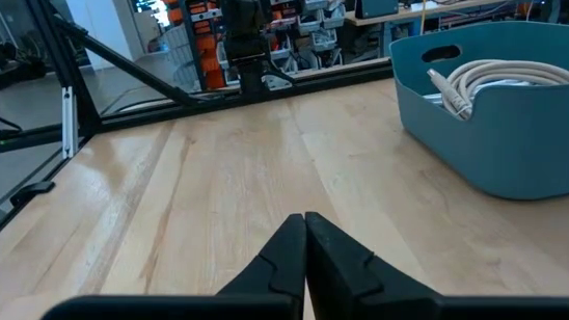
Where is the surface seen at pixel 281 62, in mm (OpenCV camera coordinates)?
(-21, -667, 2322)

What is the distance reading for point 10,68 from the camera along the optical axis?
68.3 cm

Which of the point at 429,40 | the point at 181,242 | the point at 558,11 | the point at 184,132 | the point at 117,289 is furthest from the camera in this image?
the point at 558,11

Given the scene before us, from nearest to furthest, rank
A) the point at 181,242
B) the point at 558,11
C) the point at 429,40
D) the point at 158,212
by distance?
the point at 181,242 < the point at 158,212 < the point at 429,40 < the point at 558,11

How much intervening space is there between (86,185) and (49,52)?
1.026ft

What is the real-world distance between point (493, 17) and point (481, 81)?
246.1cm

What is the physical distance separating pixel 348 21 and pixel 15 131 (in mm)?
2002

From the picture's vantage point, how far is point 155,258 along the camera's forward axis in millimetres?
330

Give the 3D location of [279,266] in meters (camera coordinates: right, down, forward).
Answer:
(-0.001, 0.022, 0.067)

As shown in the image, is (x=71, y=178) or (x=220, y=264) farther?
(x=71, y=178)

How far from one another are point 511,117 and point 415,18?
2.326m

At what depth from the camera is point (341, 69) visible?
0.786m

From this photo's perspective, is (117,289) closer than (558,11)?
Yes

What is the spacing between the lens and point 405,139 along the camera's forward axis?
47.6 cm

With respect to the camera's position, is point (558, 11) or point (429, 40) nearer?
point (429, 40)

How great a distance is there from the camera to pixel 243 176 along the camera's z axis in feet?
1.488

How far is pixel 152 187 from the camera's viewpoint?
0.462m

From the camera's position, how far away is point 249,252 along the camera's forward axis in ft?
1.042

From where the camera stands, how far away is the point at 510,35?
0.471 meters

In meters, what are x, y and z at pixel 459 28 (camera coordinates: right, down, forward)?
(0.248, -0.186, 0.488)

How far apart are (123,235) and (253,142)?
0.807ft

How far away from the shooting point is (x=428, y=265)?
276 mm

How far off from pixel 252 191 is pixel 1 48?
662 millimetres
